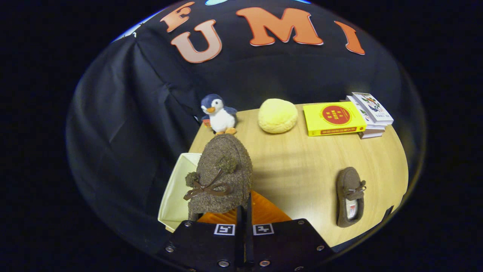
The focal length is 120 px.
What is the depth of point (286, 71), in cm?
48.2
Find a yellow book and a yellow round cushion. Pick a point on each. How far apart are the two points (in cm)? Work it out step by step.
Yellow book: at (334, 118), depth ≈ 39.9 cm
Yellow round cushion: at (277, 115), depth ≈ 43.5 cm
Difference across the image ≈ 23.9 cm
Depth difference = 43.5 − 39.9 = 3.6 cm
Distance = √(difference across the image² + depth difference²) = √(23.9² + 3.6²) = 24.2 cm
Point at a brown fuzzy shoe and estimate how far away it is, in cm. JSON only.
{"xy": [220, 176], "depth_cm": 12.3}
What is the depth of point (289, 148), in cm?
44.3
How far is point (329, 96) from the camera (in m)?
0.514
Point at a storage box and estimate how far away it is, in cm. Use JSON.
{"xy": [175, 189], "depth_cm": 30.4}
